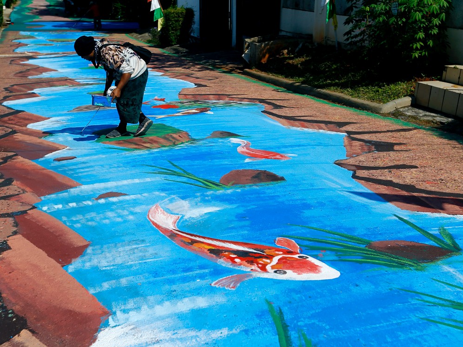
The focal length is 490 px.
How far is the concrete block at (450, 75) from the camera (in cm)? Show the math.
Opposite edges: (451, 65), (451, 83)
True size ≈ 30.8 cm
Size in pixels = 83 − 65 = 18 px
Depth = focal length × true size / size in pixels = 490 × 30.8 / 18 = 838.4 cm
